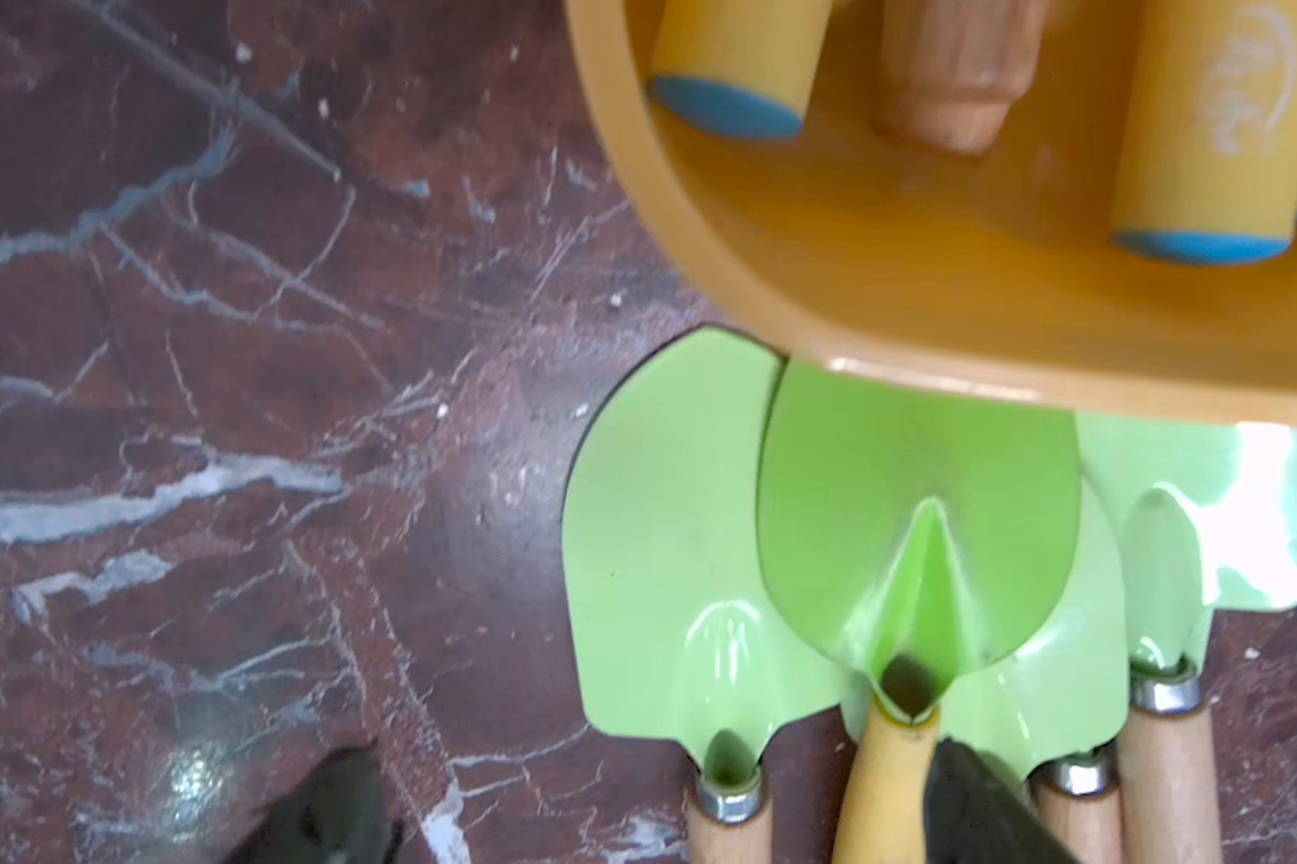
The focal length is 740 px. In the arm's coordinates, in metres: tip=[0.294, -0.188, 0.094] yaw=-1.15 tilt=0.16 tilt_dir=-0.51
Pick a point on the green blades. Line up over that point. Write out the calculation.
Green blades: at (671, 529)
Going straight down, the gripper lands at: (602, 459)
Offset right in the picture ~ 0.015 m
Offset up in the picture ~ -0.015 m
Picture right, in the arm's axes = (cos(yaw), sin(yaw)) = (cos(-1.15), sin(-1.15)) = (0.408, -0.913)
Picture up, in the arm's axes = (-sin(yaw), cos(yaw)) = (0.913, 0.408)
Move = offset right * picture right + offset up * picture up = 0.015 * (0.408, -0.913) + (-0.015) * (0.913, 0.408) = (-0.008, -0.020) m
Goal = tip + move = (0.294, -0.188) + (-0.008, -0.020) = (0.286, -0.208) m
Length of the move = sqrt((-0.008)**2 + (-0.020)**2) = 0.022 m
Lined up already (within 0.02 m)? 0.022 >= 0.02, so no
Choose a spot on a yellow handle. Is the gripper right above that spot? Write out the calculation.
Yellow handle: at (876, 851)
Going straight down, the gripper lands at: (602, 459)
Offset right in the picture ~ 0.068 m
Offset up in the picture ~ -0.104 m
Picture right, in the arm's axes = (cos(yaw), sin(yaw)) = (cos(-1.15), sin(-1.15)) = (0.408, -0.913)
Picture up, in the arm's axes = (-sin(yaw), cos(yaw)) = (0.913, 0.408)
Move = offset right * picture right + offset up * picture up = 0.068 * (0.408, -0.913) + (-0.104) * (0.913, 0.408) = (-0.067, -0.105) m
Goal = tip + move = (0.294, -0.188) + (-0.067, -0.105) = (0.227, -0.293) m
Length of the move = sqrt((-0.067)**2 + (-0.105)**2) = 0.125 m
Lined up (within 0.02 m)? 0.125 >= 0.02, so no
